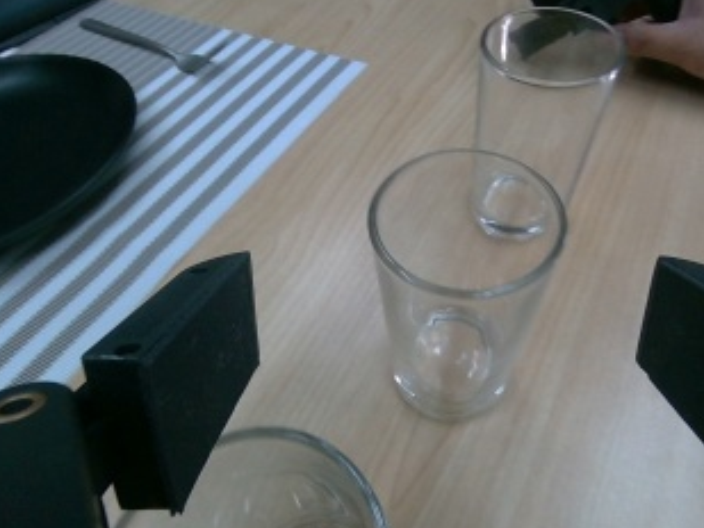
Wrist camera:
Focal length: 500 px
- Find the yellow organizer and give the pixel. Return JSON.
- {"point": null}
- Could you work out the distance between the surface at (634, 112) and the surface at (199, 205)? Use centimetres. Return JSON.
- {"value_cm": 31.1}
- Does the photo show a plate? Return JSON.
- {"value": true}
